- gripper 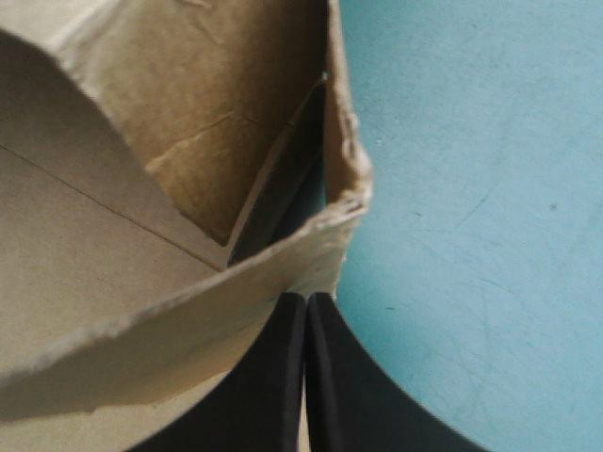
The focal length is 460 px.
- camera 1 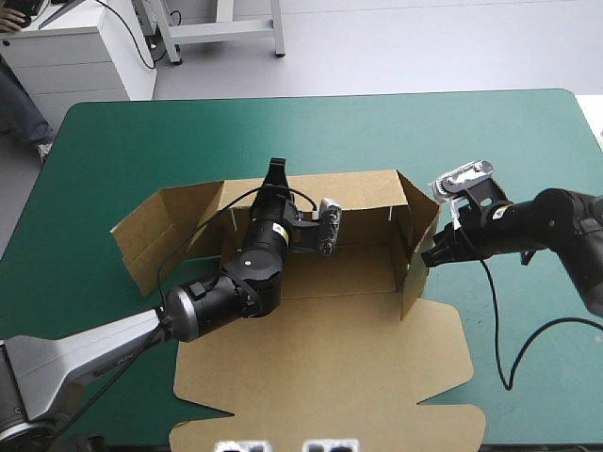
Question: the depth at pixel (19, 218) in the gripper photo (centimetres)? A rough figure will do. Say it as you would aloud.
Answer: twenty-nine centimetres

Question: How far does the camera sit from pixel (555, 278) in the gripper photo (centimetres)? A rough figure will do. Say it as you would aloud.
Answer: twenty-six centimetres

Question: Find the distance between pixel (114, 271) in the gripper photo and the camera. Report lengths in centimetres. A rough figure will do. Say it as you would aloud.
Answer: twenty-eight centimetres

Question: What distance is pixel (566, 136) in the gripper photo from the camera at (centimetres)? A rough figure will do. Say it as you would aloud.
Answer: twenty-seven centimetres

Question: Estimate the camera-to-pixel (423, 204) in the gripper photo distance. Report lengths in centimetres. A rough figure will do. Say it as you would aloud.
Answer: twenty-seven centimetres

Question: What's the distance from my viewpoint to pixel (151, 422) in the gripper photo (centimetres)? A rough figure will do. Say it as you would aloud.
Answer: twenty-six centimetres

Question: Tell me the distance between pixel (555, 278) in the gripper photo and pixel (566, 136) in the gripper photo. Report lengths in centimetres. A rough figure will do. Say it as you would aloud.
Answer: eight centimetres

